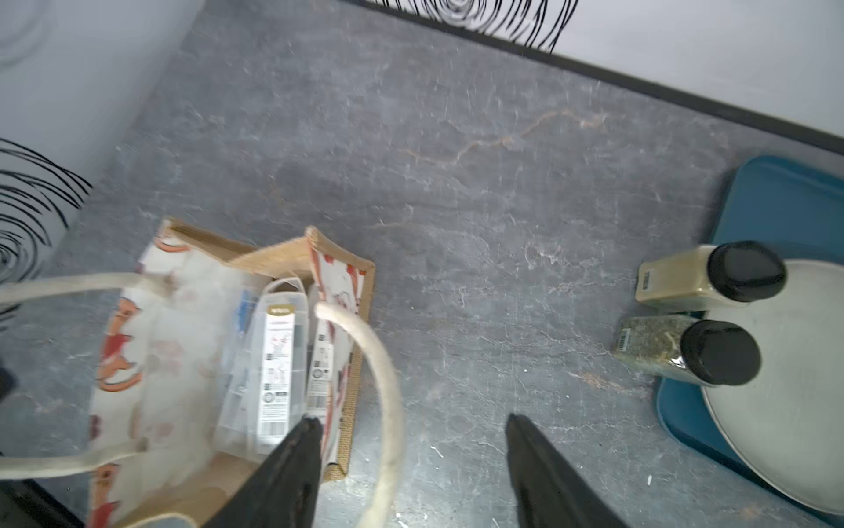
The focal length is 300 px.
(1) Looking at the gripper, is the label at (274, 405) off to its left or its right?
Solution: left
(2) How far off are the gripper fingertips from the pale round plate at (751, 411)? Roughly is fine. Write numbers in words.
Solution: three hundred seventy-two millimetres
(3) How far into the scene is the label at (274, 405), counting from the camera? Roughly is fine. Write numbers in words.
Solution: two hundred forty-two millimetres
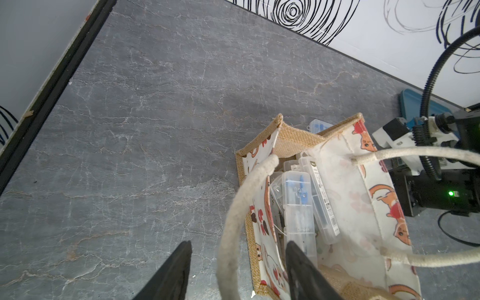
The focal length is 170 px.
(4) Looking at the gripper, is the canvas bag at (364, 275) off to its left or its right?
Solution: right
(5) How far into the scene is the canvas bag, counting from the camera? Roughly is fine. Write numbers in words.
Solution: two hundred eighteen millimetres
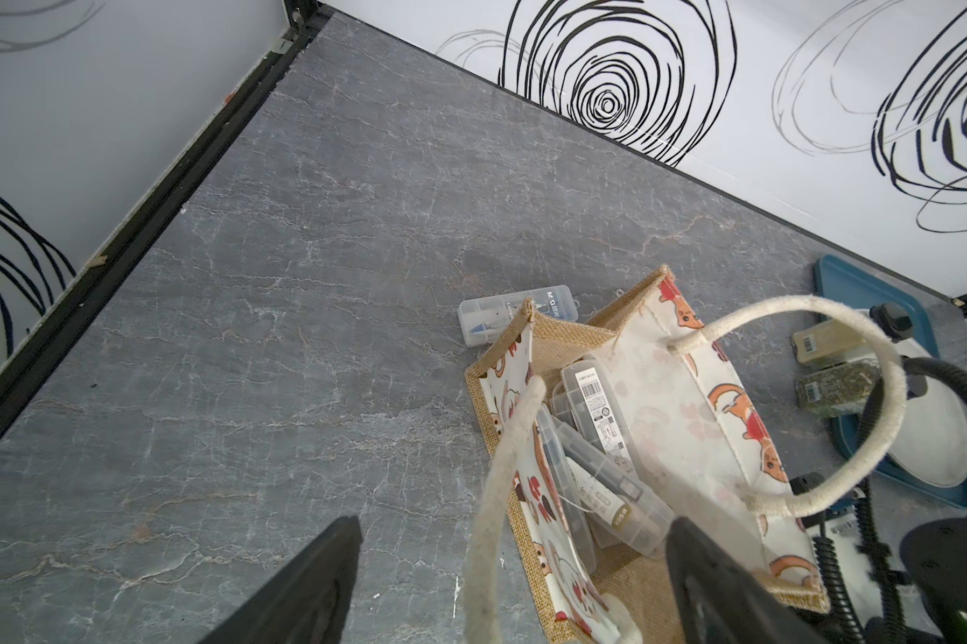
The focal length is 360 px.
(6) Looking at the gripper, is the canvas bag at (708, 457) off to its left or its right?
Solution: right
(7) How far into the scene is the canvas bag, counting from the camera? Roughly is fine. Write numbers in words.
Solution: two hundred seventy-seven millimetres
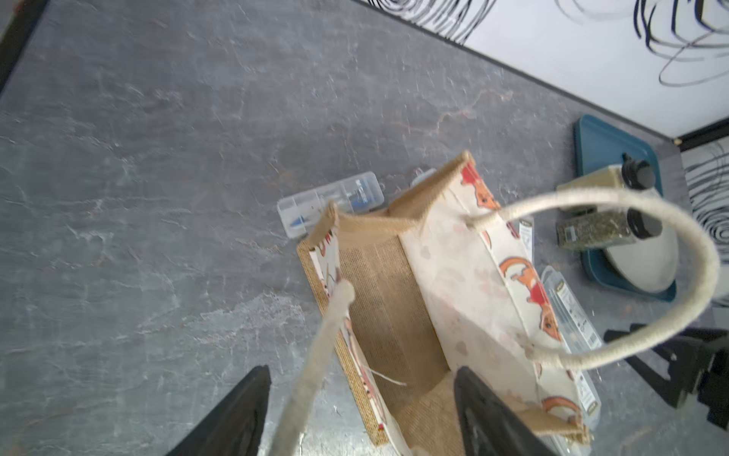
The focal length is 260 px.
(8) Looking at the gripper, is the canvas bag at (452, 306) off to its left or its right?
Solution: right
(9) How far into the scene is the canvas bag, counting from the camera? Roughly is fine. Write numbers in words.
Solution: two hundred seventy-four millimetres
